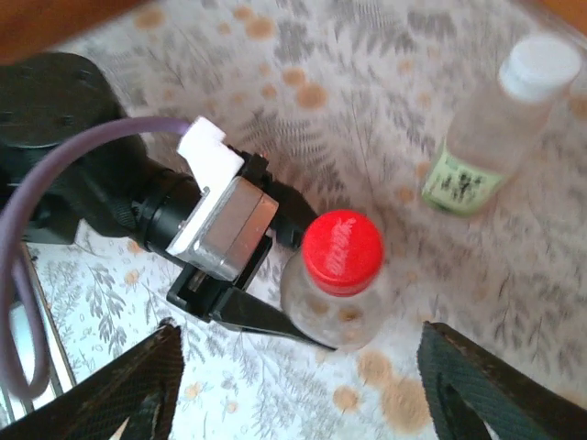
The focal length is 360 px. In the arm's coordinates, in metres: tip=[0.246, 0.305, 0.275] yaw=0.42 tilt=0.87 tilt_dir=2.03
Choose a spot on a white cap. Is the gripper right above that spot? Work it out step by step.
White cap: pixel (541, 66)
Spot straight below the gripper: (316, 364)
Error right in the picture ≈ 0.140 m
Error up in the picture ≈ 0.155 m
Picture right, in the arm's axes = (cos(yaw), sin(yaw)) = (cos(0.42), sin(0.42)) = (0.913, 0.408)
Picture up, in the arm's axes = (-sin(yaw), cos(yaw)) = (-0.408, 0.913)
Move = error right * picture right + error up * picture up = 0.140 * (0.913, 0.408) + 0.155 * (-0.408, 0.913) = (0.065, 0.199) m
Goal = tip + move = (0.246, 0.305) + (0.065, 0.199) = (0.311, 0.504) m
Length of the move = sqrt(0.065^2 + 0.199^2) = 0.209 m
Lined up (within 0.02 m)? 0.209 >= 0.02, so no
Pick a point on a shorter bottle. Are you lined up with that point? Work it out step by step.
Shorter bottle: pixel (347, 256)
Spot straight below the gripper: (316, 364)
Error right in the picture ≈ 0.015 m
Error up in the picture ≈ 0.028 m
Picture right, in the arm's axes = (cos(yaw), sin(yaw)) = (cos(0.42), sin(0.42)) = (0.913, 0.408)
Picture up, in the arm's axes = (-sin(yaw), cos(yaw)) = (-0.408, 0.913)
Move = error right * picture right + error up * picture up = 0.015 * (0.913, 0.408) + 0.028 * (-0.408, 0.913) = (0.002, 0.032) m
Goal = tip + move = (0.246, 0.305) + (0.002, 0.032) = (0.248, 0.337) m
Length of the move = sqrt(0.002^2 + 0.032^2) = 0.032 m
Lined up (within 0.02 m)? 0.032 >= 0.02, so no
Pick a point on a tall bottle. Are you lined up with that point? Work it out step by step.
Tall bottle: pixel (493, 130)
Spot straight below the gripper: (316, 364)
Error right in the picture ≈ 0.132 m
Error up in the picture ≈ 0.147 m
Picture right, in the arm's axes = (cos(yaw), sin(yaw)) = (cos(0.42), sin(0.42)) = (0.913, 0.408)
Picture up, in the arm's axes = (-sin(yaw), cos(yaw)) = (-0.408, 0.913)
Move = error right * picture right + error up * picture up = 0.132 * (0.913, 0.408) + 0.147 * (-0.408, 0.913) = (0.061, 0.188) m
Goal = tip + move = (0.246, 0.305) + (0.061, 0.188) = (0.307, 0.493) m
Length of the move = sqrt(0.061^2 + 0.188^2) = 0.198 m
Lined up (within 0.02 m)? 0.198 >= 0.02, so no
